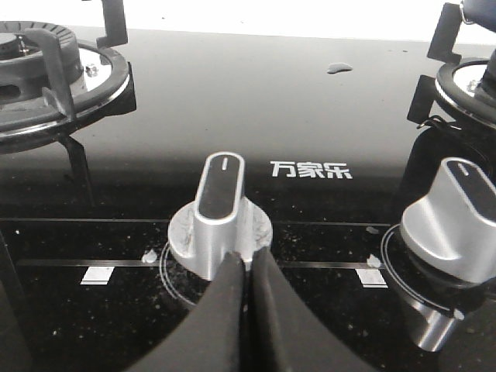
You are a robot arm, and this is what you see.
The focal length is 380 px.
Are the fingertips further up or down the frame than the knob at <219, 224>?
down
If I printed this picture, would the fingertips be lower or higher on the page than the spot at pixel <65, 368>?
higher
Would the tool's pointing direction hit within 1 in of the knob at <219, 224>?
yes
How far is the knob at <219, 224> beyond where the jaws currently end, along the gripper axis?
0.7 in
